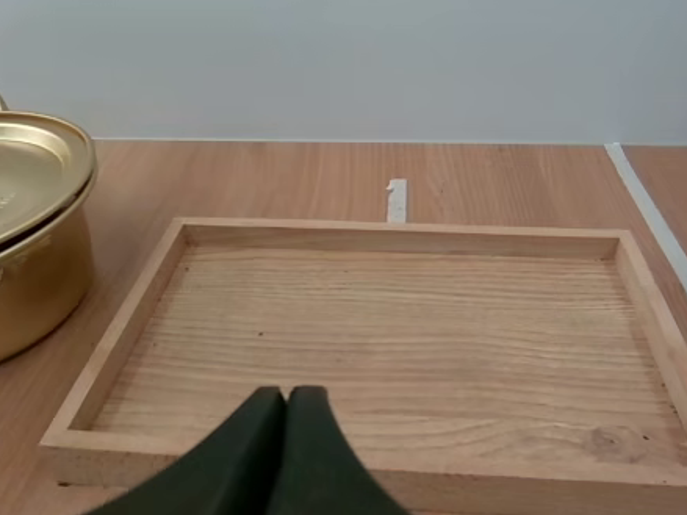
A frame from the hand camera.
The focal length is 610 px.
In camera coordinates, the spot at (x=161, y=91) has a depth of 47 cm.
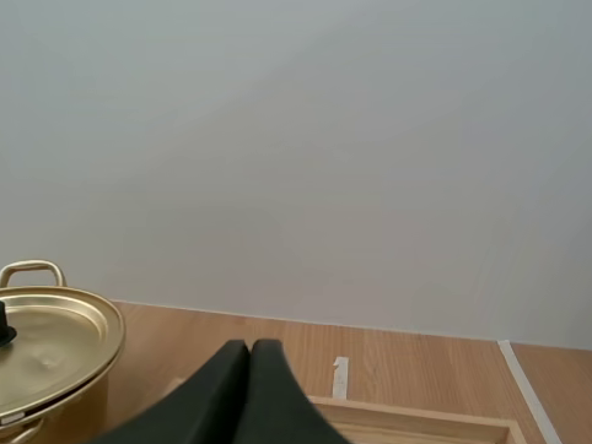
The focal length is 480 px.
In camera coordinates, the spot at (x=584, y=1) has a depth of 38 cm.
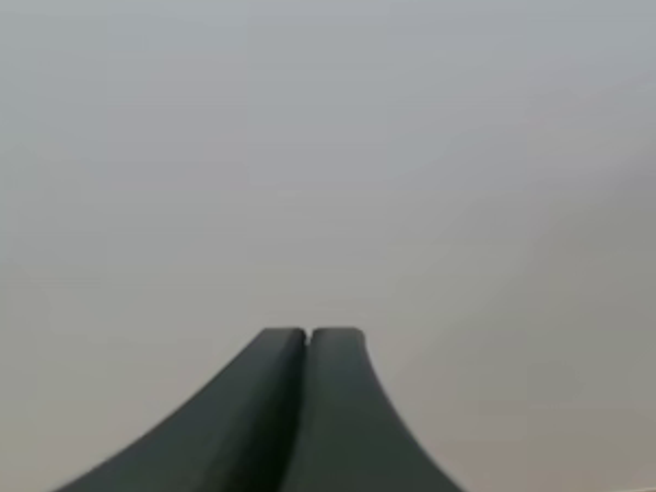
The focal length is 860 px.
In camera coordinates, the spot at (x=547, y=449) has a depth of 57 cm.
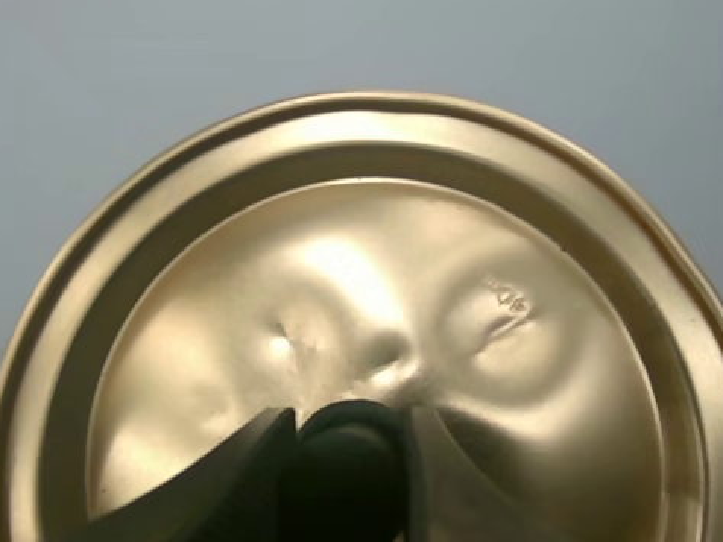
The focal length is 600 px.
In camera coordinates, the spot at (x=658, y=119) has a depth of 33 cm.
